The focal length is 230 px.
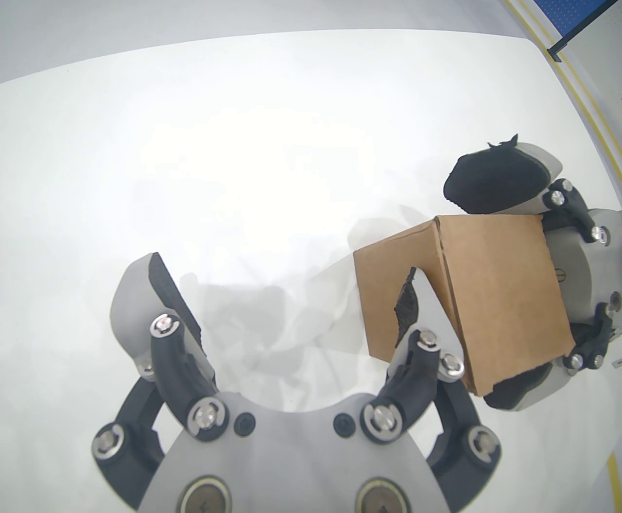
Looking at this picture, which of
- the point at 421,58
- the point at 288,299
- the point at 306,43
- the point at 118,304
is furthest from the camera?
the point at 421,58

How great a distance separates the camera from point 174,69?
6.62 inches

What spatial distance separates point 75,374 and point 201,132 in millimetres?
173

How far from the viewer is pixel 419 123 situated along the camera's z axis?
0.227 metres

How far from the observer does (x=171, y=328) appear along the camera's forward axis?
7.5 centimetres

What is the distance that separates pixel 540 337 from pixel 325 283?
123 millimetres

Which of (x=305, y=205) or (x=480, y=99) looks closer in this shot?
(x=305, y=205)

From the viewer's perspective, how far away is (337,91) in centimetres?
20.6

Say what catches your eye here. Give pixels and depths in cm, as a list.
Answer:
- carton (501, 300): 10.7 cm

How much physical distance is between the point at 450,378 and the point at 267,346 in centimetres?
10.8

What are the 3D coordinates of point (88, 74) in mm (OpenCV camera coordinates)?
(-150, -134, 151)

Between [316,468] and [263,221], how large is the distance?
14.2 centimetres

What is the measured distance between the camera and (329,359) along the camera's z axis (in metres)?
0.163

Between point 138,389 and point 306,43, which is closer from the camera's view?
point 138,389

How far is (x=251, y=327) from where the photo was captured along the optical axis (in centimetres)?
15.3

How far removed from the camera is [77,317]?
0.420 feet

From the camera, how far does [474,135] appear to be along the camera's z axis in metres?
0.248

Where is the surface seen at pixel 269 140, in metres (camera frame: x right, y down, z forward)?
(-0.022, -0.094, 0.179)
